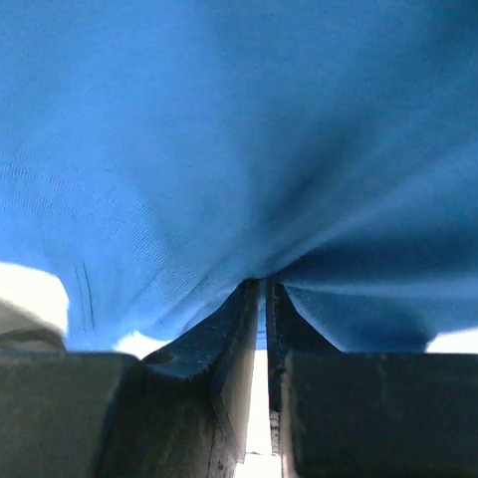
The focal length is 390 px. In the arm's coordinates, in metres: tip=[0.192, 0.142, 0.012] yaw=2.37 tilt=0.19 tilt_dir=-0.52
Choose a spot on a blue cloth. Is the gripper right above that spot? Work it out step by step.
Blue cloth: at (377, 156)
Where the gripper would land: (261, 285)
Error right in the image ~ 0.031 m
Error up in the image ~ 0.060 m
Image right, in the arm's axes = (cos(yaw), sin(yaw)) = (cos(2.37), sin(2.37)) = (-0.717, 0.697)
Image up, in the arm's axes = (-sin(yaw), cos(yaw)) = (-0.697, -0.717)
Move = error right * image right + error up * image up = 0.031 * (-0.717, 0.697) + 0.060 * (-0.697, -0.717) = (-0.064, -0.021) m
Target = tip + move = (0.192, 0.142) + (-0.064, -0.021) = (0.128, 0.121) m
Distance to move = sqrt((-0.064)**2 + (-0.021)**2) = 0.067 m
Lined up (within 0.02 m)? 0.067 >= 0.02, so no
